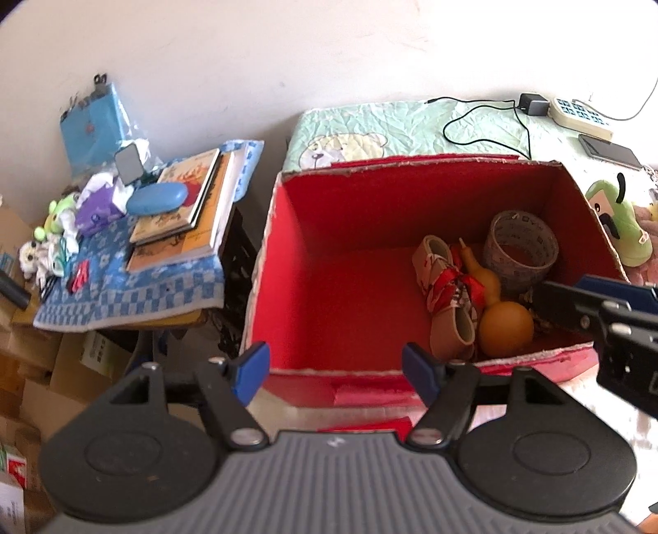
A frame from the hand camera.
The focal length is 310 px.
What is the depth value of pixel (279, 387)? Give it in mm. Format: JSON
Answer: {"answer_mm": 204}
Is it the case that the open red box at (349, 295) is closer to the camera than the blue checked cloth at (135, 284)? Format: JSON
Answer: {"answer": true}
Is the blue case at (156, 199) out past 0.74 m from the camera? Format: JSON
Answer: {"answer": false}
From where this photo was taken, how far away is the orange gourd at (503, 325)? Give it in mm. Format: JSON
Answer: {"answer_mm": 245}
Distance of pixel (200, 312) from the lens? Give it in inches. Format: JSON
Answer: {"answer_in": 15.3}
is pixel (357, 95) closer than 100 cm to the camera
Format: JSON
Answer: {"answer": true}
